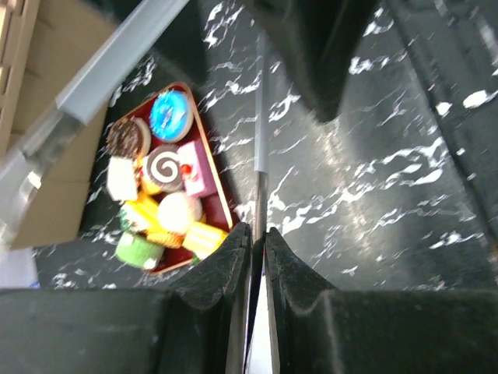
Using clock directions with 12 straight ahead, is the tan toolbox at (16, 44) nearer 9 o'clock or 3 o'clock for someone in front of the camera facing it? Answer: 3 o'clock
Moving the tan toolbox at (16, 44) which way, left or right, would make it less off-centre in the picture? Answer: right
